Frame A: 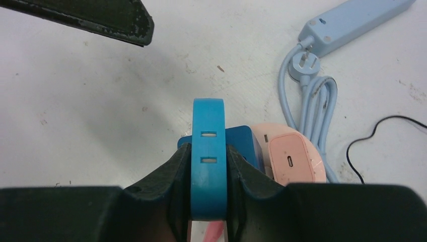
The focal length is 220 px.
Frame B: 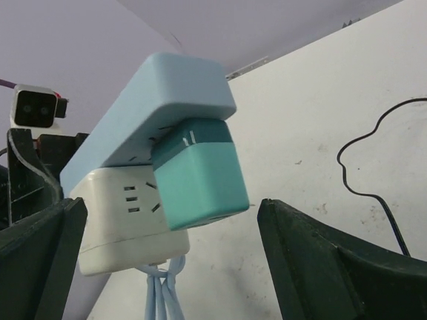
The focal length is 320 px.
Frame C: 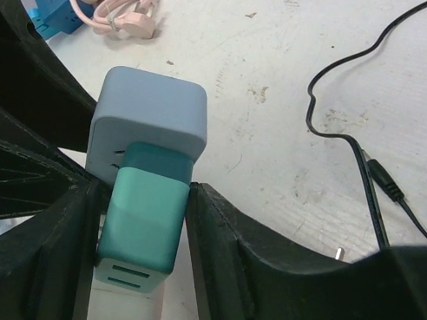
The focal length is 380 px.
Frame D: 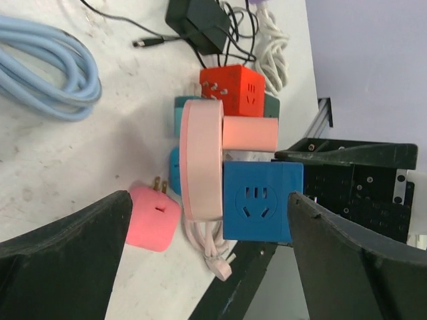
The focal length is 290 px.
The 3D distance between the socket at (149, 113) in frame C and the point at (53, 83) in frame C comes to seven centimetres.
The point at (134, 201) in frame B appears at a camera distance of eighteen centimetres.
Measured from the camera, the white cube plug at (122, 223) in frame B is seventeen centimetres away.
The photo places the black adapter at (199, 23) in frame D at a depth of thirty centimetres.
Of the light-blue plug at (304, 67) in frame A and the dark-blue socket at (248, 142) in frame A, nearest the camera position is the dark-blue socket.
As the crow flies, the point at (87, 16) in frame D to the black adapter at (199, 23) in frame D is eleven centimetres.
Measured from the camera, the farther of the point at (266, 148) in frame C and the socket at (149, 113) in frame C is the point at (266, 148) in frame C.
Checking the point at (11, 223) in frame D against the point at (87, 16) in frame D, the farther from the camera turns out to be the point at (87, 16) in frame D.
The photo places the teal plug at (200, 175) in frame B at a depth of thirteen centimetres.
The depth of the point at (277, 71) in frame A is twenty-eight centimetres.
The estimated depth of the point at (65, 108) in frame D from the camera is twenty-two centimetres.
